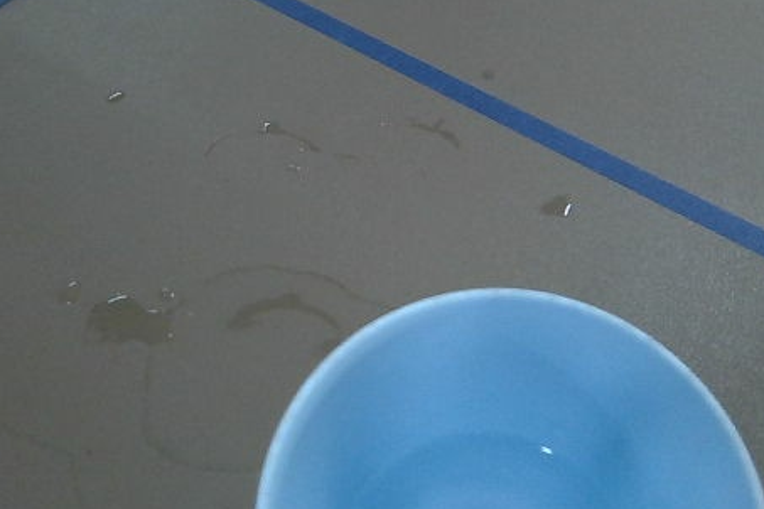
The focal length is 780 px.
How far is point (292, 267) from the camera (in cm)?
24.5
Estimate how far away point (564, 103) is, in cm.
28.5
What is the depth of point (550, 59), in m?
0.299
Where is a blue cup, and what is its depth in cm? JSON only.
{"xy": [500, 466], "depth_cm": 17.7}
